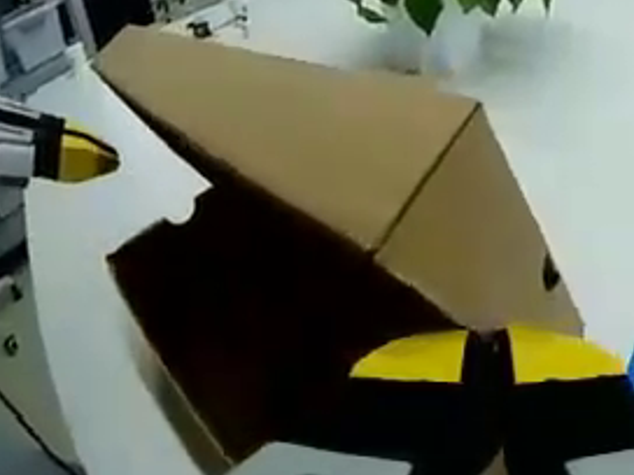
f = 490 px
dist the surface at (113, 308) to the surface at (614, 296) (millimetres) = 441
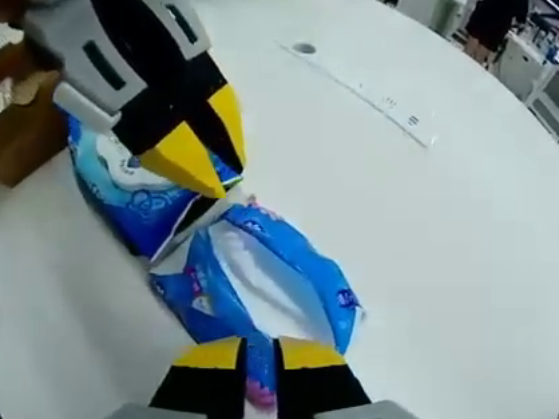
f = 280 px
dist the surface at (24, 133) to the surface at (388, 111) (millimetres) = 449
